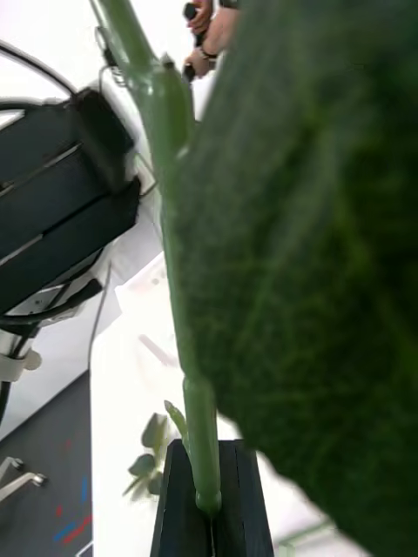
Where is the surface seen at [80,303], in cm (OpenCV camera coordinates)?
(-9.1, 1.7, 25.1)

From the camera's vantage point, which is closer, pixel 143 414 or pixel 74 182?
pixel 74 182

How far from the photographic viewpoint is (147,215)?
2188 mm

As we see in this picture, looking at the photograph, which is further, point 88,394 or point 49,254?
point 88,394

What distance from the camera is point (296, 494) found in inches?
14.01

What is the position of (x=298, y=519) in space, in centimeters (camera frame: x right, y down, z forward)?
(9.3, 23.9, 33.7)

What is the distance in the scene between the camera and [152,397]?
0.623 meters

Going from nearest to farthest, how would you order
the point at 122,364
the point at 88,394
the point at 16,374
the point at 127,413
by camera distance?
the point at 16,374 → the point at 127,413 → the point at 122,364 → the point at 88,394

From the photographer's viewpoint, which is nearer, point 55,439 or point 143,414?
point 143,414

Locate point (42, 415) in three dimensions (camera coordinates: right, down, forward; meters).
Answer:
(-1.163, 0.975, 2.433)

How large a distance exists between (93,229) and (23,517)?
223.7cm

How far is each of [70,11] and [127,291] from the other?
4.841 ft

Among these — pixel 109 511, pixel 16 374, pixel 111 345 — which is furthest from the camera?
pixel 111 345

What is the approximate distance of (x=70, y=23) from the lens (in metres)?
1.514

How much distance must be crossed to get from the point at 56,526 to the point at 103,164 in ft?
6.606

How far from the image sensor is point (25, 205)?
5.58 inches

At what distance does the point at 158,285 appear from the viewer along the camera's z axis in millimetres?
827

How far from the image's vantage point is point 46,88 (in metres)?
1.606

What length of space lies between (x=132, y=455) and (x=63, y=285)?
16.34 inches

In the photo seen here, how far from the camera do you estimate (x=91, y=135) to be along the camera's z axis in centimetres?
14.0

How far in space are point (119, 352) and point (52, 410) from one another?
194.9 cm

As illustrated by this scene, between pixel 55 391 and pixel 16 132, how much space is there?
8.536 feet

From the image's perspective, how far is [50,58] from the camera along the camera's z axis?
154.2 centimetres
